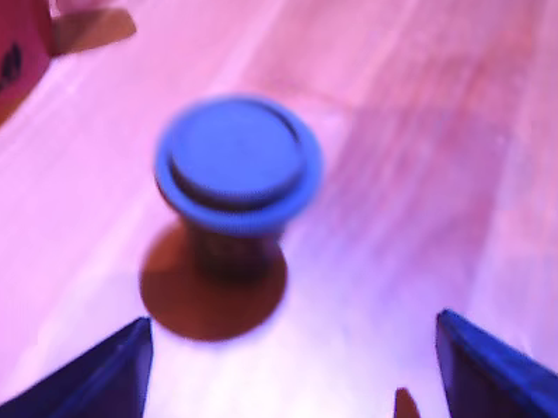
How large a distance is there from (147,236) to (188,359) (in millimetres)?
35

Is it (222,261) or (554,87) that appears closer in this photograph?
(222,261)

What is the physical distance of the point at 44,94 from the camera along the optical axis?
0.620 ft

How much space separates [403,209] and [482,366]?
8.0cm

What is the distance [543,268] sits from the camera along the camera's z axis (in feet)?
0.565

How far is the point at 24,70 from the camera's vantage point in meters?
0.181

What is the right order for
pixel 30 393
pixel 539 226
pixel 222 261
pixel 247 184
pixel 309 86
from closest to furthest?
pixel 30 393 → pixel 247 184 → pixel 222 261 → pixel 539 226 → pixel 309 86

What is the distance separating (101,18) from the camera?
0.210m

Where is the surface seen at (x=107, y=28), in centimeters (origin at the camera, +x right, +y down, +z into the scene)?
(-5.7, -6.0, 20.8)

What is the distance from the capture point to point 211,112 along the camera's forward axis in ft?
0.448

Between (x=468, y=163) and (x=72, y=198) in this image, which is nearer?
(x=72, y=198)

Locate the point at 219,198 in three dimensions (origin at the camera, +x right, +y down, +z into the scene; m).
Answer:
(-0.012, -0.002, 0.125)

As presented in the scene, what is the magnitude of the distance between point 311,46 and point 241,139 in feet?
0.300

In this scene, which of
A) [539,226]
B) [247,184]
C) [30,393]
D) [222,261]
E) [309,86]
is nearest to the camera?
[30,393]

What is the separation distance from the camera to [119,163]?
17.7 centimetres

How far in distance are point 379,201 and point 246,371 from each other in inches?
2.44

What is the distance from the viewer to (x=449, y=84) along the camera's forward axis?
0.685 ft

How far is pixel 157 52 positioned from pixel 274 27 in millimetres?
41

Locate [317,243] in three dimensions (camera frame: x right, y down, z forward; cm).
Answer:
(1.0, 0.9, 16.9)

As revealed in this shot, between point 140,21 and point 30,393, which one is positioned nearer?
point 30,393

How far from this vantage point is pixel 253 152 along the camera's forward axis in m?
0.131

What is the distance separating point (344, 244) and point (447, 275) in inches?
1.11

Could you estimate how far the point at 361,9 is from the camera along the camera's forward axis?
0.226 metres
